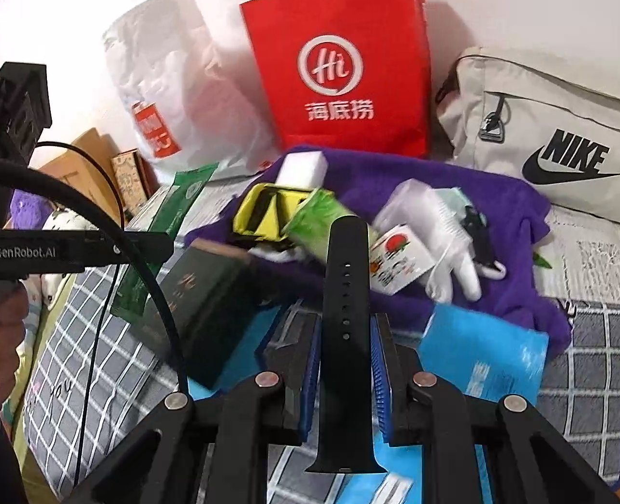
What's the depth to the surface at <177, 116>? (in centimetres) Approximately 36.3 centimetres.
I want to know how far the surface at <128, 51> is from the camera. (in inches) Its depth is about 11.5 inches.
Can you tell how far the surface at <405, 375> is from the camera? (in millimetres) Roughly 82 millimetres.
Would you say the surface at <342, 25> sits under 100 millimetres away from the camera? no
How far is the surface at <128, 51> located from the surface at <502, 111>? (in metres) Close to 0.505 metres.
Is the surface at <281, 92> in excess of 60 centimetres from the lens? no
